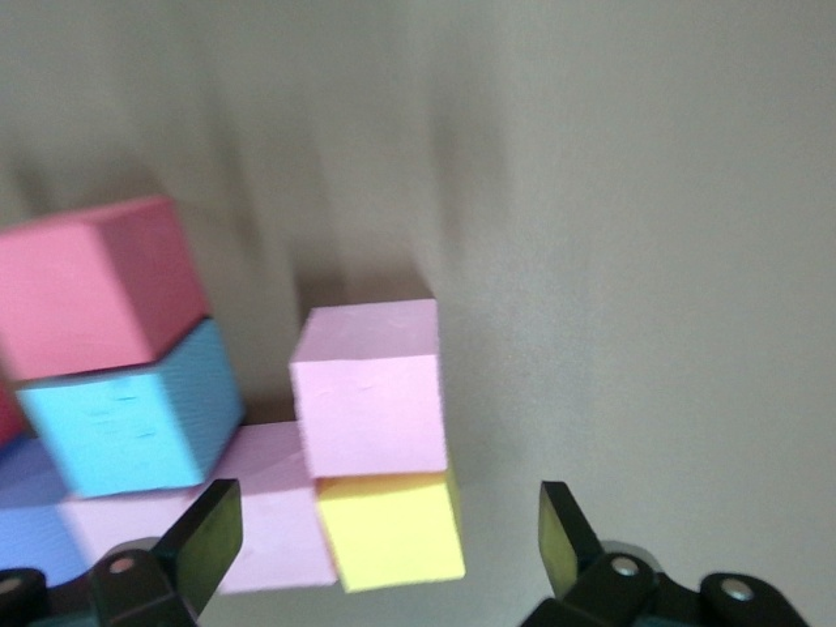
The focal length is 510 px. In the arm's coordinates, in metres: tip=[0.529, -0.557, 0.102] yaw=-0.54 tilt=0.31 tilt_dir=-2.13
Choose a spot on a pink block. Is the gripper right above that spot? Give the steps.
Pink block: at (367, 387)
Where the gripper would land: (397, 430)
Offset right in the image ~ -0.010 m
Offset up in the image ~ 0.019 m
Image right, in the arm's axes = (cos(yaw), sin(yaw)) = (cos(-0.54), sin(-0.54)) = (0.858, -0.514)
Image up, in the arm's axes = (-sin(yaw), cos(yaw)) = (0.514, 0.858)
Move = offset right * image right + offset up * image up = -0.010 * (0.858, -0.514) + 0.019 * (0.514, 0.858) = (0.001, 0.021) m
Goal = tip + move = (0.529, -0.557) + (0.001, 0.021) = (0.530, -0.536) m
Length of the move = sqrt(0.001**2 + 0.021**2) = 0.021 m
Lined up (within 0.02 m)? 0.021 >= 0.02, so no
